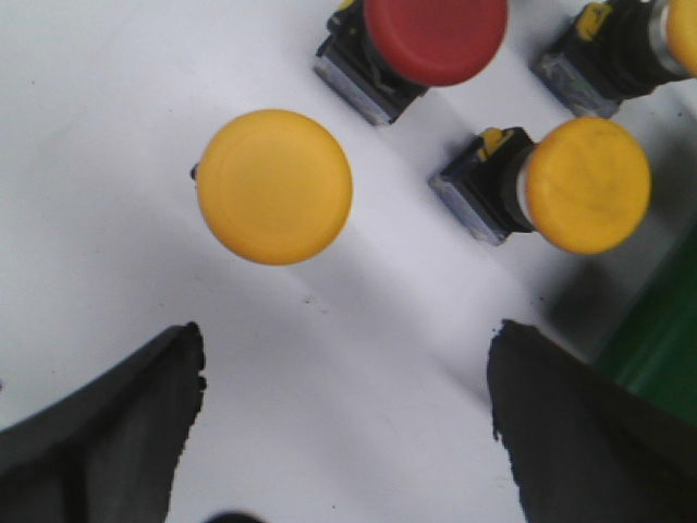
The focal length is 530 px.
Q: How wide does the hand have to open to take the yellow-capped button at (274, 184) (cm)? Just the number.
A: 3.7
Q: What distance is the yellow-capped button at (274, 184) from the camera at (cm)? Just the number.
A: 12.9
